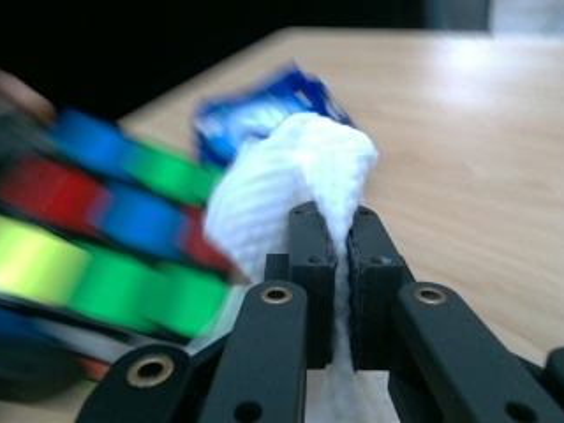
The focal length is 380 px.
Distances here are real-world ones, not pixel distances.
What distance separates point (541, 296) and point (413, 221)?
0.084 m

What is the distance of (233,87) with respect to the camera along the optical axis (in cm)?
51.6

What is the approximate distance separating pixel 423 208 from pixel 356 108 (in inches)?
6.53

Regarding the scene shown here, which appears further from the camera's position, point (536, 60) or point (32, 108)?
point (536, 60)

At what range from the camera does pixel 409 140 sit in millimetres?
316

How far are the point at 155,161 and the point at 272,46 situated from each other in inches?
21.25

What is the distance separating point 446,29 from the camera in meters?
1.583

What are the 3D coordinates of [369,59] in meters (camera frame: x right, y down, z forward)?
(0.109, -0.189, 0.469)

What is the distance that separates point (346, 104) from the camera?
39.4 cm

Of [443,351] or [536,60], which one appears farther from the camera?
[536,60]

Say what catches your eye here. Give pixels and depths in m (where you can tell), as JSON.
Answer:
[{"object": "wipe", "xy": [296, 189], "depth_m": 0.109}, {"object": "blurred cube", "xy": [76, 256]}]

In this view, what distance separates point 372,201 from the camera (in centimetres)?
27.0

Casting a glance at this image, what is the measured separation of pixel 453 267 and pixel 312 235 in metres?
0.156

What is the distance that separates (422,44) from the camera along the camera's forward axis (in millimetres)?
461

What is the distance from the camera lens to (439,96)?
1.175ft

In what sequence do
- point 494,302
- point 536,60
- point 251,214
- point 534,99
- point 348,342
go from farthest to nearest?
point 536,60 > point 534,99 > point 494,302 > point 251,214 > point 348,342

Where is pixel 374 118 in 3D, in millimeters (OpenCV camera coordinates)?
(87, -87, 356)

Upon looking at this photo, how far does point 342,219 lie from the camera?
9.3 centimetres
